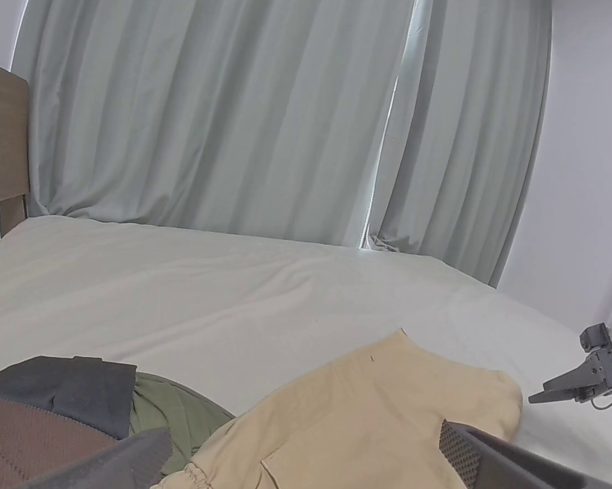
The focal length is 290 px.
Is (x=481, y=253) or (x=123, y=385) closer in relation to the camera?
(x=123, y=385)

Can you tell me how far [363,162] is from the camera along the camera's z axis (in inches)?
52.09

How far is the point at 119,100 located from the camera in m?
0.852

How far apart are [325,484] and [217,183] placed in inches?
42.47

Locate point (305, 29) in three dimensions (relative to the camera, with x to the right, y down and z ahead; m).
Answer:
(0.002, -0.868, 1.030)

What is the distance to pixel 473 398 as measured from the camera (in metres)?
0.341

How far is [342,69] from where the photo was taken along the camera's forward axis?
3.753 ft

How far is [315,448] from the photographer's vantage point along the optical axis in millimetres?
207

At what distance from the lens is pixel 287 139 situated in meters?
1.151

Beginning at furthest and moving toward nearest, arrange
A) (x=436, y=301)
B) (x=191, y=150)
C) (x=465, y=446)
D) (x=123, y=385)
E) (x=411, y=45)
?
1. (x=411, y=45)
2. (x=191, y=150)
3. (x=436, y=301)
4. (x=123, y=385)
5. (x=465, y=446)

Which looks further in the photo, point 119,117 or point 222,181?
point 222,181

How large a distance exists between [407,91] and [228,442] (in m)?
1.528

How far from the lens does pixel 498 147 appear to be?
1.638 metres

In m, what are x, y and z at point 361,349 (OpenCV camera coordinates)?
(0.092, 0.168, 0.442)

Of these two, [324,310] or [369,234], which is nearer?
[324,310]

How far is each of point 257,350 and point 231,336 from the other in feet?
0.158

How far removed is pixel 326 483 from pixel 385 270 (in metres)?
0.952

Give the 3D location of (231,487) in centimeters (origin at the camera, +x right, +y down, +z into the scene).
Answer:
(-4.8, 15.4, 14.1)

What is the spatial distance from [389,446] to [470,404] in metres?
0.173

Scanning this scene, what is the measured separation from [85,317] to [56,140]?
2.765 ft

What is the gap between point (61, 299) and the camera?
1.221ft

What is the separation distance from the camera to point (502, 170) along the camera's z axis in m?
1.662

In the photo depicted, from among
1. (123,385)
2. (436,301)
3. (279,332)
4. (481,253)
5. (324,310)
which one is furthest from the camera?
(481,253)
